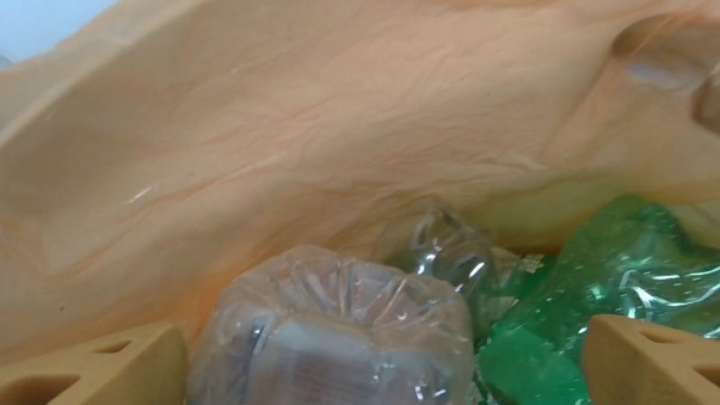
What up/down adjustment of the end effector, in its own frame, centers it on the orange bag at <360, 89>?
(A) 3.4 centimetres up
(B) 3.4 centimetres down
(A) 3.4 centimetres up
With a tolerance of 4 centimetres, is the gripper pointed at the green bottle at <621, 268>?
(A) No
(B) Yes
(A) No
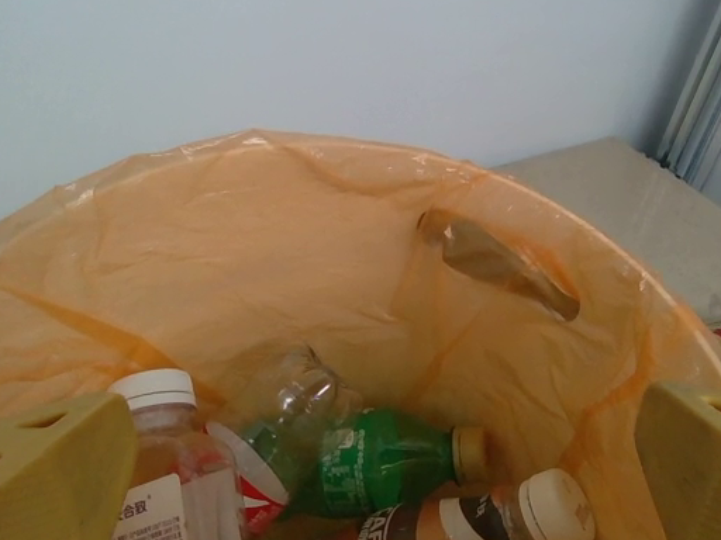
With a tolerance of 4.3 centimetres, is the gripper pointed at the orange bag liner at <283, 229>?
(A) Yes
(B) No
(B) No
